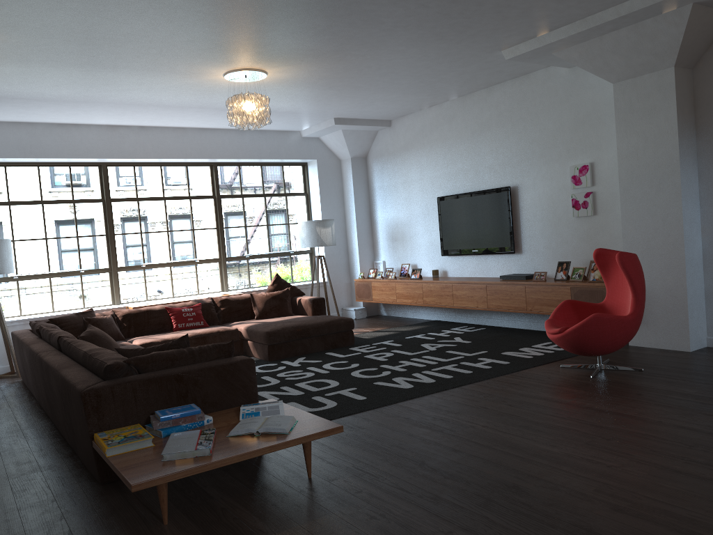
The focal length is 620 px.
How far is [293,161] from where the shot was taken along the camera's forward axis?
982 centimetres

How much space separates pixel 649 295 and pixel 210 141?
19.8 ft

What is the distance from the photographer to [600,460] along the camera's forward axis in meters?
3.23

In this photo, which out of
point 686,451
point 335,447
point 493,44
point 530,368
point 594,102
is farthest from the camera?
point 594,102

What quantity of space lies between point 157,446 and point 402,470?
4.23 feet

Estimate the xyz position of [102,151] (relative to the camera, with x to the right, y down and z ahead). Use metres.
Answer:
(-3.28, -1.50, 7.99)

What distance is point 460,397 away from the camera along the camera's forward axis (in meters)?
4.67

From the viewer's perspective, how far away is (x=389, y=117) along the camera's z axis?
9052 millimetres

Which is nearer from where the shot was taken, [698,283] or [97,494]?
[97,494]

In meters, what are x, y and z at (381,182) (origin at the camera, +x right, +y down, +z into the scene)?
(0.39, -1.33, 9.66)

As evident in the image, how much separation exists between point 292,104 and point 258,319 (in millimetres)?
2731

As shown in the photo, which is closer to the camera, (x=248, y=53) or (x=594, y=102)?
(x=248, y=53)

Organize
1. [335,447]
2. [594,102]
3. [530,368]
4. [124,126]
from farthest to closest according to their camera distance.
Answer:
1. [124,126]
2. [594,102]
3. [530,368]
4. [335,447]

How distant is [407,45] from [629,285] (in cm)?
288

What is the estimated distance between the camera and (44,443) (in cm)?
436

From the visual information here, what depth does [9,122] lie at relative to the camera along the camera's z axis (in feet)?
24.3

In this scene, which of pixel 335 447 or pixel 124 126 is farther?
pixel 124 126

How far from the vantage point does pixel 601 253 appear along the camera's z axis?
5350mm

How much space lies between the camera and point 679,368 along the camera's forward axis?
501 centimetres

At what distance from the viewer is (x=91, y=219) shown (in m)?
8.23

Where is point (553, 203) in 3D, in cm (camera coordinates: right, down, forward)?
(223, -72, 700)

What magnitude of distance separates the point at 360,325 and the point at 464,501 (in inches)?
240

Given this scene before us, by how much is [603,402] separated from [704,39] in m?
3.37
